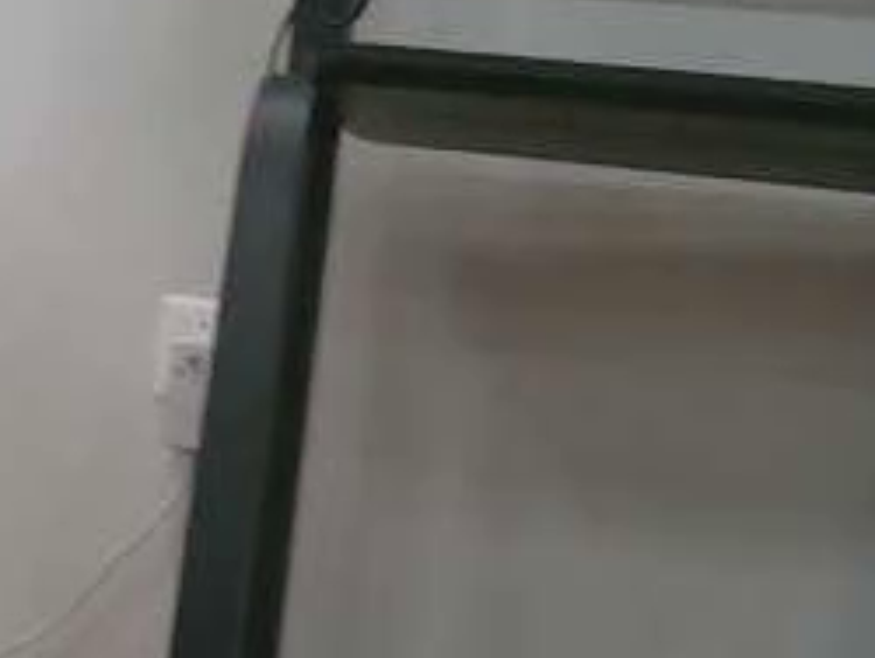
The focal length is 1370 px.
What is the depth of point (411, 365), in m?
1.09
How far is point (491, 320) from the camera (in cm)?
107.2
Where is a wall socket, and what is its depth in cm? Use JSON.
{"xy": [180, 341], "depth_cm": 111.8}
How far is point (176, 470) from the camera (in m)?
1.14
